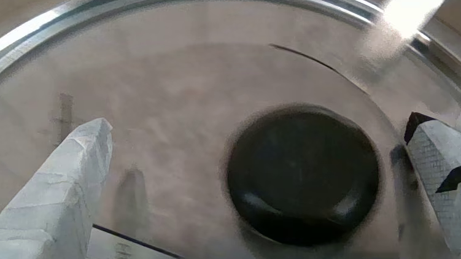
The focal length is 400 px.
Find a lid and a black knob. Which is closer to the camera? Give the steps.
Lid: at (175, 89), depth ≈ 16.0 cm
Black knob: at (302, 174), depth ≈ 11.3 cm
Comparison: 11.3 < 16.0
Answer: black knob
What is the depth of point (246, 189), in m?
0.113
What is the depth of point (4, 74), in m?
0.163
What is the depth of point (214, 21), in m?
0.174
